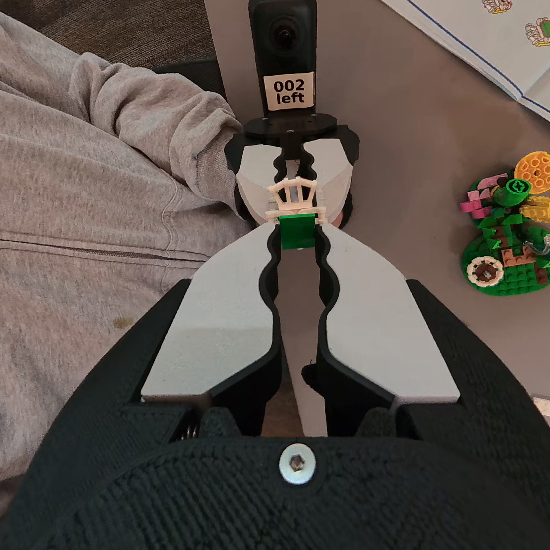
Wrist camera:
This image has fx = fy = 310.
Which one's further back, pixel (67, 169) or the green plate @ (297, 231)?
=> Pixel (67, 169)
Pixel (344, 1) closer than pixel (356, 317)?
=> No
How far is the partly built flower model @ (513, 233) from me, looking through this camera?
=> 246 mm
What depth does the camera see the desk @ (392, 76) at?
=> 255 mm
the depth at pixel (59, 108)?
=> 290 mm
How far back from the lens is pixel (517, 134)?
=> 234 mm
